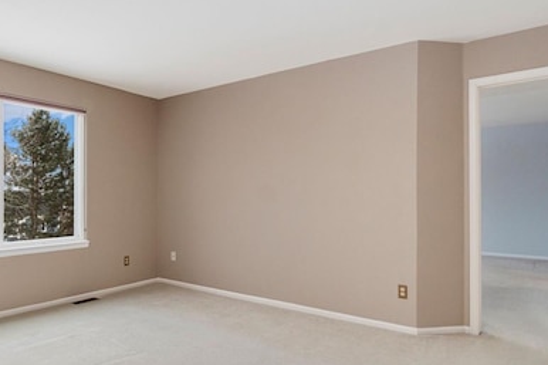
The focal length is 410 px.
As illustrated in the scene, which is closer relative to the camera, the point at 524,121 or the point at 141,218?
the point at 141,218

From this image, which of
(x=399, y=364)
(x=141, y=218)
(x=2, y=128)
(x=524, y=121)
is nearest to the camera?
(x=399, y=364)

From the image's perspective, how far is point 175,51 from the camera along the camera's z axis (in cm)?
368

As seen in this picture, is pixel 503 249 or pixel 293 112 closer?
pixel 293 112

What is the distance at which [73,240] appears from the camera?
14.0 feet

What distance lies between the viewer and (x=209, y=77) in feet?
15.0

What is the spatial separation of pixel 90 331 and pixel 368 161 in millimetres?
2916

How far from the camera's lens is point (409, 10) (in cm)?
311

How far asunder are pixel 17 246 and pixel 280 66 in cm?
325

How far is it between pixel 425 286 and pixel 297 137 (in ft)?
6.00

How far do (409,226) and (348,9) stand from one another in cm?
185

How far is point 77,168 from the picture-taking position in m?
4.41

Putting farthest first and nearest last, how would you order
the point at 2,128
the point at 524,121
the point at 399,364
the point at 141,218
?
the point at 524,121
the point at 141,218
the point at 2,128
the point at 399,364

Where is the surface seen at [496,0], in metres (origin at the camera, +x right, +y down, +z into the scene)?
(1.47, -1.23, 3.04)

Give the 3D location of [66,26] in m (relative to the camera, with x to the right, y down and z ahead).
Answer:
(-1.63, -1.22, 3.00)

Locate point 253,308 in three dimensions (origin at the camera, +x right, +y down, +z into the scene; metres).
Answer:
(-0.24, 1.32, 4.22)

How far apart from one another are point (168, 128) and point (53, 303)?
2.57 m

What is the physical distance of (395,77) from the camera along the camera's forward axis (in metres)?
3.79

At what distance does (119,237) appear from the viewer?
481 cm

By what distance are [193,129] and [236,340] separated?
2.76 meters

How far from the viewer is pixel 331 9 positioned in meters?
3.01

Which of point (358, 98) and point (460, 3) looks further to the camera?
point (358, 98)

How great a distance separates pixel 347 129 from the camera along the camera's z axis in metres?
4.03
